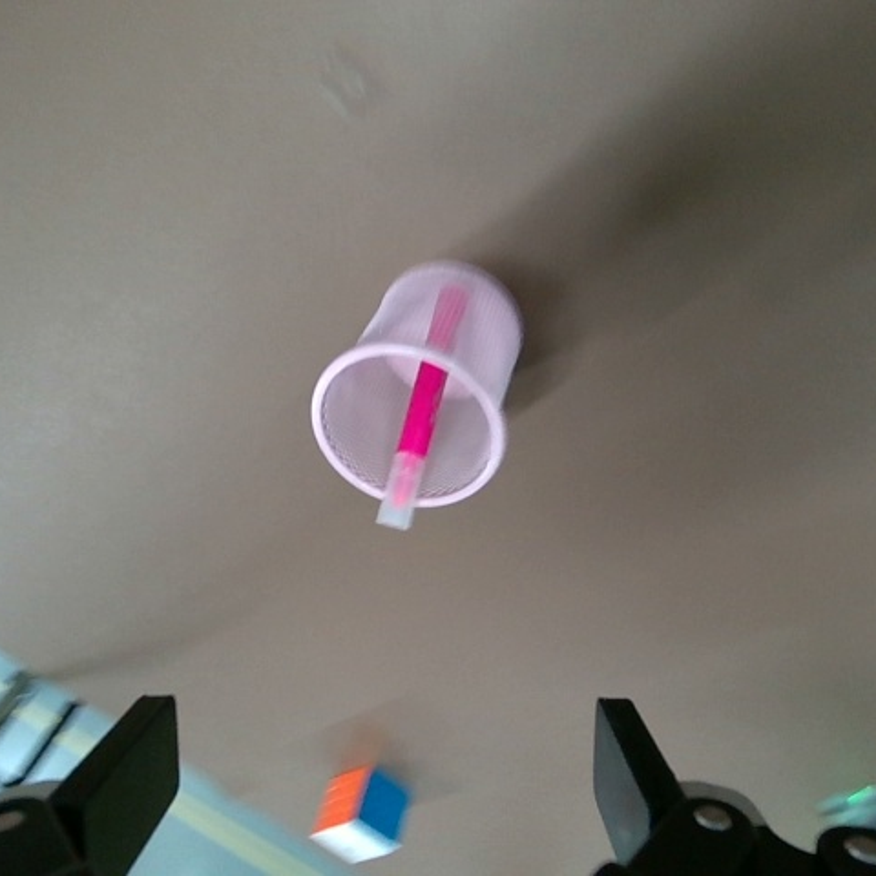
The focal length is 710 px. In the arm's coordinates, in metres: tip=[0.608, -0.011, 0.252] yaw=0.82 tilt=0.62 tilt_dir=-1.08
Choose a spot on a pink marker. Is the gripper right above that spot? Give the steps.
Pink marker: at (415, 442)
Where the gripper would land: (521, 261)
Offset right in the picture ≈ -0.037 m
Offset up in the picture ≈ -0.055 m
Picture right, in the arm's axes = (cos(yaw), sin(yaw)) = (cos(0.82), sin(0.82)) = (0.682, 0.731)
Picture up, in the arm's axes = (-sin(yaw), cos(yaw)) = (-0.731, 0.682)
Move = offset right · picture right + offset up · picture up = -0.037 · (0.682, 0.731) + (-0.055) · (-0.731, 0.682) = (0.015, -0.065) m
Target = tip + move = (0.608, -0.011) + (0.015, -0.065) = (0.623, -0.076) m
Distance to move = √(0.015² + (-0.065)²) = 0.067 m
Lined up (within 0.02 m)? 0.067 ≥ 0.02, so no
